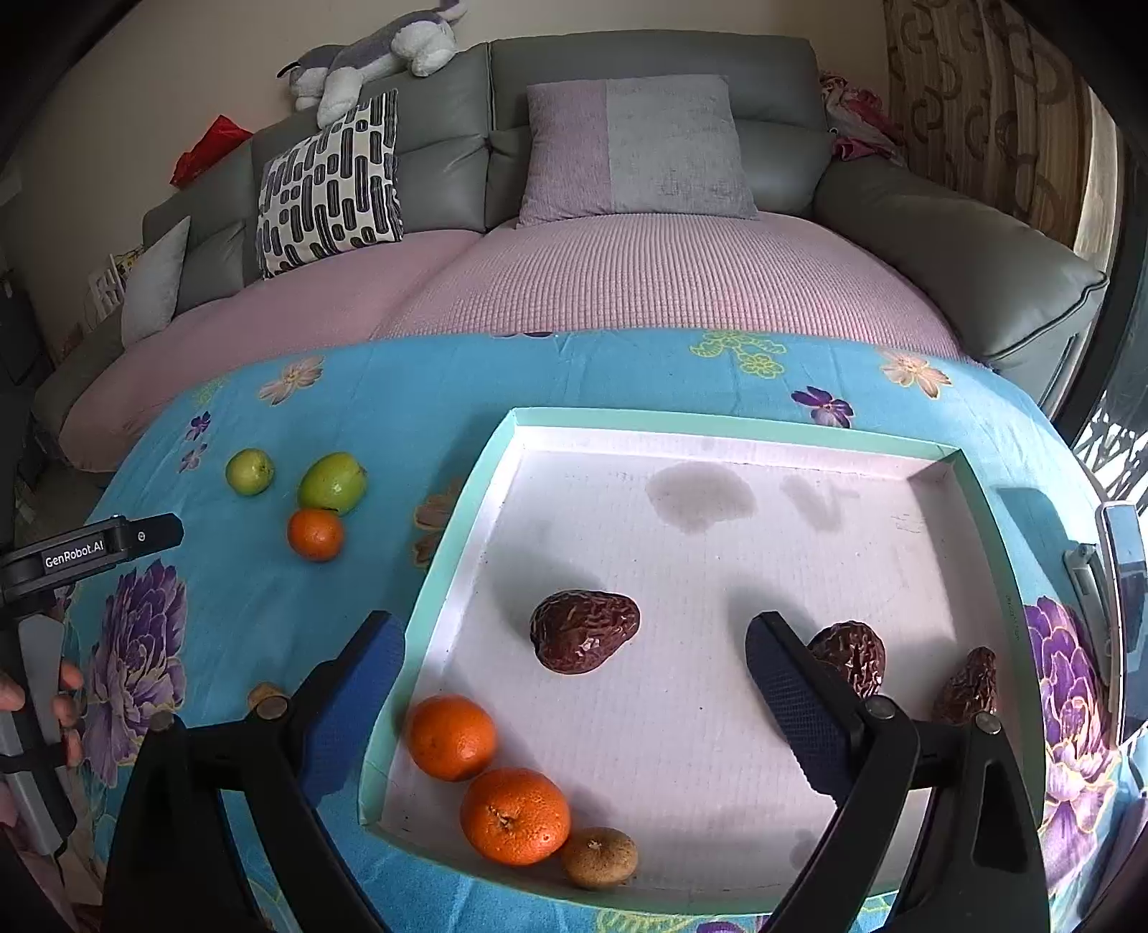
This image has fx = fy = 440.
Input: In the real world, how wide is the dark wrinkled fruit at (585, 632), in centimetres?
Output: The dark wrinkled fruit at (585, 632): about 4.4 cm.
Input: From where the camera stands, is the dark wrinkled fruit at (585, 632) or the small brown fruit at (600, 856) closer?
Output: The nearer one is the small brown fruit.
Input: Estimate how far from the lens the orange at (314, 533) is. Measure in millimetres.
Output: It's 223 mm away.
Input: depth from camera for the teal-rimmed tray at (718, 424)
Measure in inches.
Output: Roughly 9.4 in from the viewpoint.
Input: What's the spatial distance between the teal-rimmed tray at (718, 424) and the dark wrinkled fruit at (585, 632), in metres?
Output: Looks like 0.142 m.
